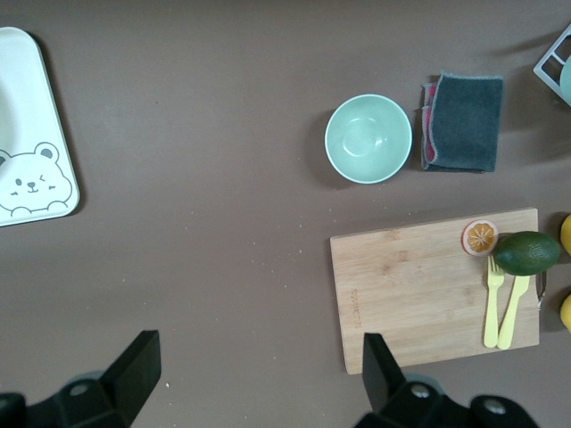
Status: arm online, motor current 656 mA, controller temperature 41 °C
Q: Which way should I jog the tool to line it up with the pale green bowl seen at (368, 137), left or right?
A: Right
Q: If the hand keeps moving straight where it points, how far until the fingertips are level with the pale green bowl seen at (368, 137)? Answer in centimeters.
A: 36.0 cm
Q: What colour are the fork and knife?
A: They are pale yellow.
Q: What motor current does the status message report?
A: 656 mA
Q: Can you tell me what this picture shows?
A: A grey tabletop seen from above holds kitchen items and food, including a bowl, folded cloths, a tray with a bear drawing and a wooden board, with black gripper parts at the bottom edge.
